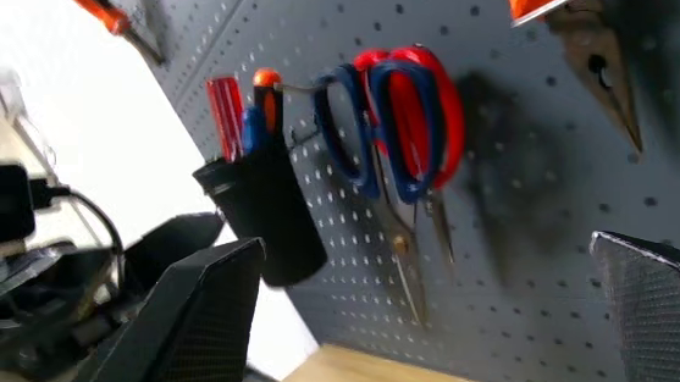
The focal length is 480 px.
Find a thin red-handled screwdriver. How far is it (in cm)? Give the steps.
Pixel: (224, 112)
Endpoints: (220, 77), (237, 157)
Size in pixels = √((237 − 220)² + (157 − 77)²) = 82 px
Actual size ≈ 6.1 cm
Distance from the camera = focal length × actual size / size in pixels = 480 × 6.1 / 82 = 35.7 cm
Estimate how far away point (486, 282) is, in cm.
35.5
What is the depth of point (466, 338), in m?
0.418
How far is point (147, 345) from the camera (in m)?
0.063
